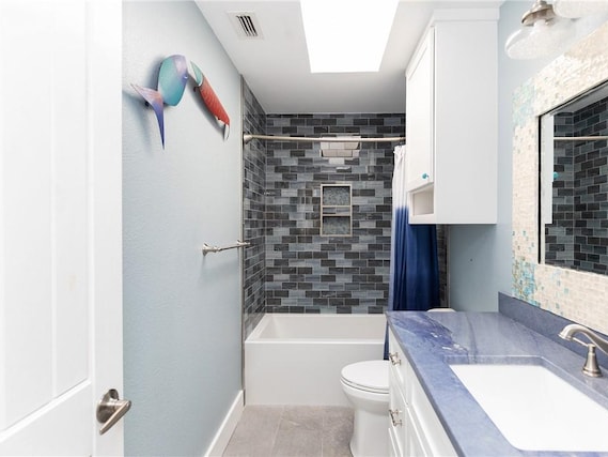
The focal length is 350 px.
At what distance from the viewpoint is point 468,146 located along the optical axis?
1765 mm

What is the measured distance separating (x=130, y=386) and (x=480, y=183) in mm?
1757

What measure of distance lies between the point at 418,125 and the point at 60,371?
2.00 metres

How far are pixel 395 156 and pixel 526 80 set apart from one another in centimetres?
114

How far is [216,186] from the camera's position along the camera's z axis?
203cm

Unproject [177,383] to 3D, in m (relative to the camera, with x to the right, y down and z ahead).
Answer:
(-0.55, 0.67, 1.54)

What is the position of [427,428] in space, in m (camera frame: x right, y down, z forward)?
(0.35, 0.57, 0.99)

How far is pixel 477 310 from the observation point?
2029 millimetres

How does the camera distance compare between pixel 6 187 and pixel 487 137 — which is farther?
pixel 487 137

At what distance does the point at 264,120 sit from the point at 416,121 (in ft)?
5.57

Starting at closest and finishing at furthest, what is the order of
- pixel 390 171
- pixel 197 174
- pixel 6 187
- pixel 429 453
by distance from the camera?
pixel 6 187, pixel 429 453, pixel 197 174, pixel 390 171

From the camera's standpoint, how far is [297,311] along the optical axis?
3.41m

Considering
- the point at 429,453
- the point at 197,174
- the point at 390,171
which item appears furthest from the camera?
the point at 390,171

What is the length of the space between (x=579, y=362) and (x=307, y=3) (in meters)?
1.83

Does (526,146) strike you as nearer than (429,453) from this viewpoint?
No

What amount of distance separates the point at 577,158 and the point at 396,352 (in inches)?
39.6

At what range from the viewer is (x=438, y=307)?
2430 millimetres

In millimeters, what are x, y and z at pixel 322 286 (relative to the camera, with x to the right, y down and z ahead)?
(179, 560, 3403)

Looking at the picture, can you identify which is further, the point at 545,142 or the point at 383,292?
the point at 383,292

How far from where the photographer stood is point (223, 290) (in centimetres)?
216

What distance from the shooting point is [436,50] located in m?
1.77

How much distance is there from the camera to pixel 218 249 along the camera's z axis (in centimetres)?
185

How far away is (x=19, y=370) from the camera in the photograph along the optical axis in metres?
0.56
